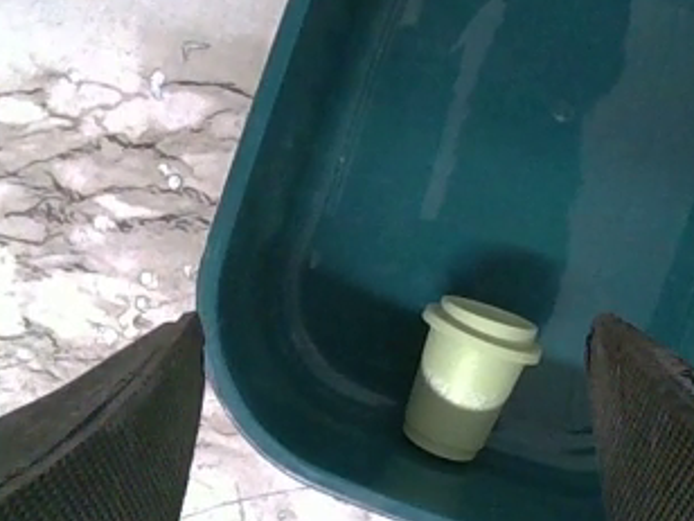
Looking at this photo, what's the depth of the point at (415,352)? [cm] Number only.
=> 28.2
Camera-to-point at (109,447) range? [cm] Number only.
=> 10.2
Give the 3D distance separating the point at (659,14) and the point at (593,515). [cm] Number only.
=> 15.8
